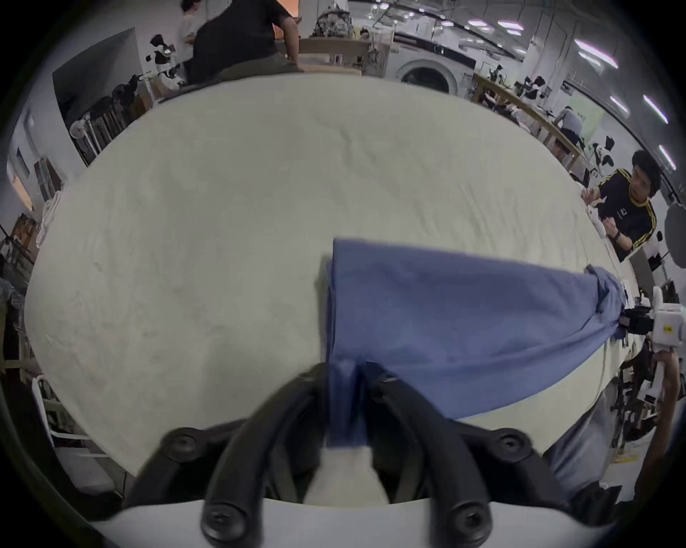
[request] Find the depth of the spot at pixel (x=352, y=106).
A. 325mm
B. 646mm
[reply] A. 325mm
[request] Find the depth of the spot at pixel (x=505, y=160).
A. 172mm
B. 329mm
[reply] B. 329mm
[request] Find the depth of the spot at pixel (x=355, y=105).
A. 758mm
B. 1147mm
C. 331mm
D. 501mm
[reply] C. 331mm
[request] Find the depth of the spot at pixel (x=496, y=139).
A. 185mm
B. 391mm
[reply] B. 391mm
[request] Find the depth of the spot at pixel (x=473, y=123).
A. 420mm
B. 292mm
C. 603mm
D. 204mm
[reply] A. 420mm
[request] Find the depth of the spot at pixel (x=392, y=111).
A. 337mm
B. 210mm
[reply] A. 337mm
